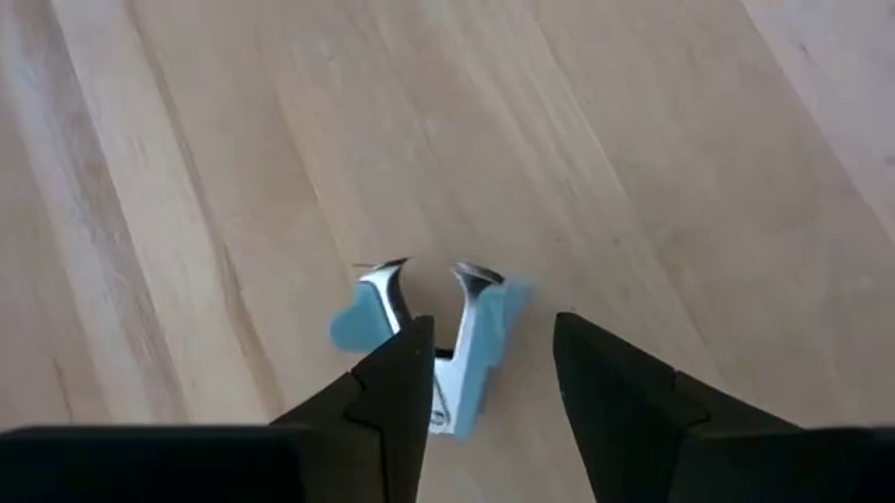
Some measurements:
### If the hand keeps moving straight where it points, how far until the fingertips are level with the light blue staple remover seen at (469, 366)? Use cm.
1

